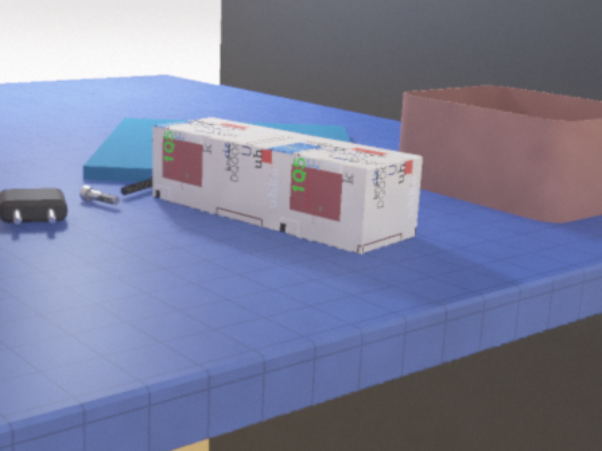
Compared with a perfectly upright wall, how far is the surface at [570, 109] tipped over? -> 0°
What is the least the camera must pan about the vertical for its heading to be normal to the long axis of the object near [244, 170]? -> 39°
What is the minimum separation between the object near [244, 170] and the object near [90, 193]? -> 3.3 cm
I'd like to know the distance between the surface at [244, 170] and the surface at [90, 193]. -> 10.4 cm
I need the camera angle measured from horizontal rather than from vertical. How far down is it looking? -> 15°
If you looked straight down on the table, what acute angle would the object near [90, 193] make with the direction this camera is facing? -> 56°
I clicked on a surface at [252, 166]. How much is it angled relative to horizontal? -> 90°
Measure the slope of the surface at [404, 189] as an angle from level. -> 90°
